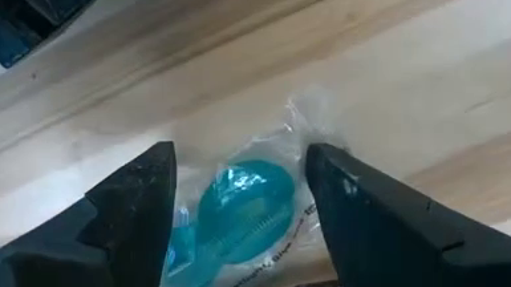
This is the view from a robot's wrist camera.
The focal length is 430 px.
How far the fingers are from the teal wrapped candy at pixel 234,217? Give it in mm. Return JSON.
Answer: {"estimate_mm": 16}
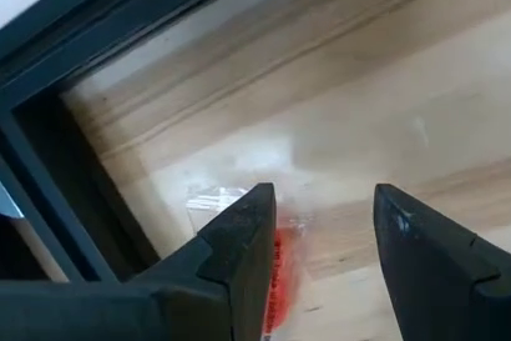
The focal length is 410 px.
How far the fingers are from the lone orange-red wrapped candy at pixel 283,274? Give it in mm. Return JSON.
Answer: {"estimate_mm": 43}
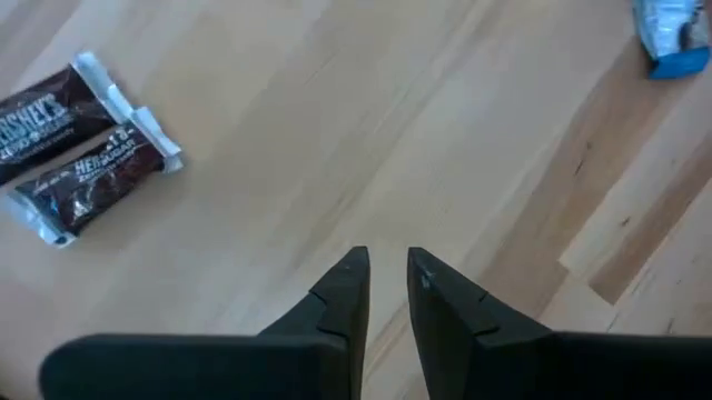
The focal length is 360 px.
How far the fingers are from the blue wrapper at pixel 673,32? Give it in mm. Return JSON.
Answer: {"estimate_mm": 201}
